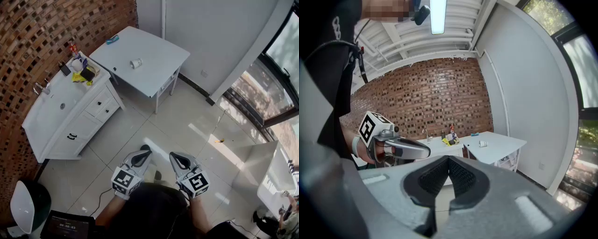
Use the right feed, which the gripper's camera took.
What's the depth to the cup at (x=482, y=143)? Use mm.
Approximately 710 millimeters.
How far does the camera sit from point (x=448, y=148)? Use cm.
I'd say 81 centimeters.
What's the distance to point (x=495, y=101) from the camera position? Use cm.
I'd say 120 centimeters.
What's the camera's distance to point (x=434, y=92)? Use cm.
That's 127 centimeters.
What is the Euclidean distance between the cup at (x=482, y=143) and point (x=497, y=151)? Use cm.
I'd say 18 centimeters.
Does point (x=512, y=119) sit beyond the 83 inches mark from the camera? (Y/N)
N.
